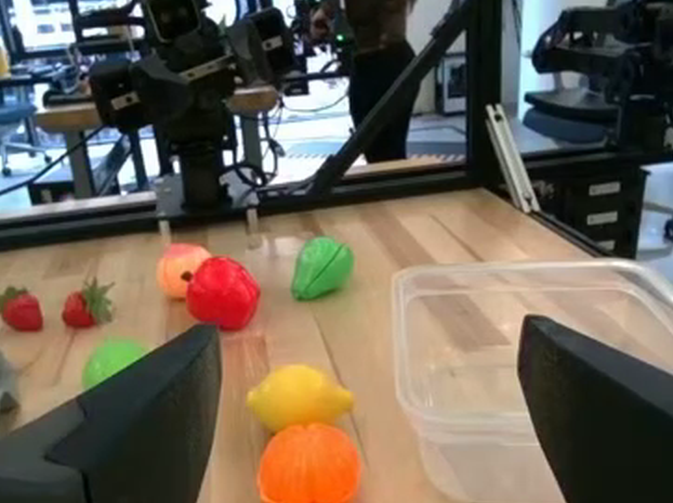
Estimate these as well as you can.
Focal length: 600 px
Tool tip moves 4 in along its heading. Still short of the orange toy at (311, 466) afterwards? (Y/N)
Y

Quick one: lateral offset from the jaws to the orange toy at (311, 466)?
To line the gripper up with the orange toy at (311, 466), it needs to move 0.011 m to the left.

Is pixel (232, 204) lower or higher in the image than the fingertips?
In the image, pixel (232, 204) appears higher than the fingertips.

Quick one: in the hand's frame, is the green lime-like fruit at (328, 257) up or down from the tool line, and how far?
The gripper's vertical error to the green lime-like fruit at (328, 257), expressed in its own frame, is 0.137 m down.

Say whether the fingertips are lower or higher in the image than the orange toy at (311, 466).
The fingertips are higher in the image.

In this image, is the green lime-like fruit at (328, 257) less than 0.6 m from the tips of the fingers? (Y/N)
Y

